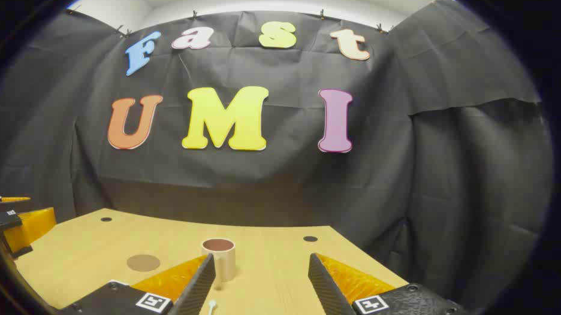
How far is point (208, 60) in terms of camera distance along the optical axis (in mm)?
760

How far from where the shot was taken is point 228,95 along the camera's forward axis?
2.510 feet

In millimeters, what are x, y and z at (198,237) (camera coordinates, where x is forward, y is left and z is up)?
(569, 285, -312)

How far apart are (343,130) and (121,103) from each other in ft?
3.51

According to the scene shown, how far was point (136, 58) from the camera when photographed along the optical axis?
70.7cm

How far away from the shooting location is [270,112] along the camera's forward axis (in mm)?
771

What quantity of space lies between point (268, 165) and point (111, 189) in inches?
30.67

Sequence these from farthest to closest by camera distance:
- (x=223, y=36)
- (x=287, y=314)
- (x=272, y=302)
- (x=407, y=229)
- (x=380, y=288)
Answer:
(x=223, y=36) > (x=407, y=229) > (x=272, y=302) > (x=287, y=314) > (x=380, y=288)

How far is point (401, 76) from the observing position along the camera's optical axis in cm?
79.4

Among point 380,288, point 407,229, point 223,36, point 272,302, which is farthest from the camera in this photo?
point 223,36

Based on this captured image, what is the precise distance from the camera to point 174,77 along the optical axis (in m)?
0.74

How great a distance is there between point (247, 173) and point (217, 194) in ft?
0.52

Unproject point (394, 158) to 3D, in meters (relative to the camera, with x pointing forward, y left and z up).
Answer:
(0.775, -0.523, 0.007)

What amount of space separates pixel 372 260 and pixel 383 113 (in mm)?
718

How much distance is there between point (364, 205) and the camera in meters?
0.79

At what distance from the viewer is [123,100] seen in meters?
0.69

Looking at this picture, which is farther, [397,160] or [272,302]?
[397,160]

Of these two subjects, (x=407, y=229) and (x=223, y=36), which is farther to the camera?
(x=223, y=36)

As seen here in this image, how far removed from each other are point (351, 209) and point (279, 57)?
34.36 inches

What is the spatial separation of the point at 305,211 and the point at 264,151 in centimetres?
33.4

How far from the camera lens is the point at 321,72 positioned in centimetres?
82.3

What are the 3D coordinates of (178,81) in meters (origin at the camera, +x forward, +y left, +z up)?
(0.745, 0.462, 0.417)
